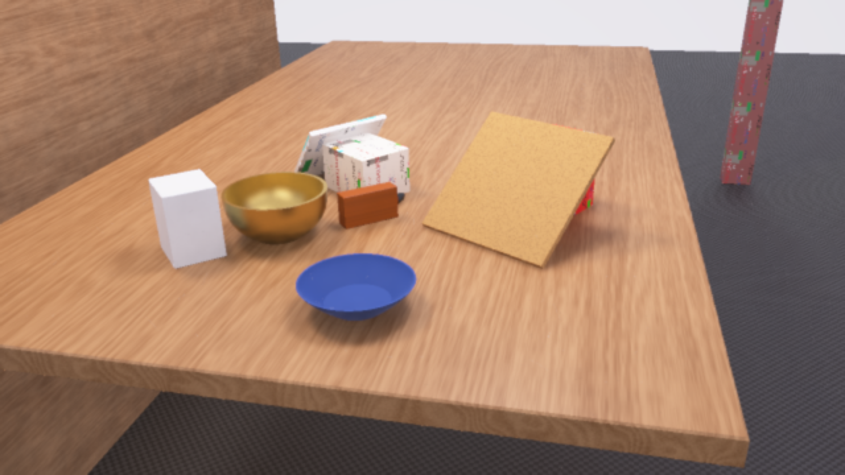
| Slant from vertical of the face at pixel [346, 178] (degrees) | 0 |
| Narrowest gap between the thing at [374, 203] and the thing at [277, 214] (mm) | 14 |
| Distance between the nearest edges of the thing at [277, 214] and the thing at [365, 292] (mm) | 90 |
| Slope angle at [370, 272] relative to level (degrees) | 42 |
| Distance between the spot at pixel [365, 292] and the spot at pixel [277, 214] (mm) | 153 |
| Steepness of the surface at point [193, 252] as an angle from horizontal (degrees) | 90 |
